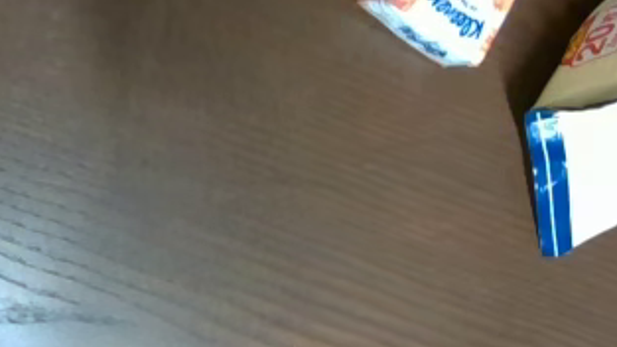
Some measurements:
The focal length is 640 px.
Input: Tell me how far into the scene point 409,140 sits, measured from the camera. I need it in centimeters.
Output: 30.4 cm
Input: I'm wondering how far point 409,140 is from point 148,342. I need it in centimeters.
Output: 14.9 cm
Input: What's the camera's distance to point 18,196 (centimeters)?
Output: 25.4 cm
Input: Report the point-to-point distance between point 363,322 and point 363,259. I need it in centimeters.
Output: 3.1 cm
Input: Measure how far point 470,166 and point 18,196 are from each other. I need it in centimeters.
Output: 20.4 cm
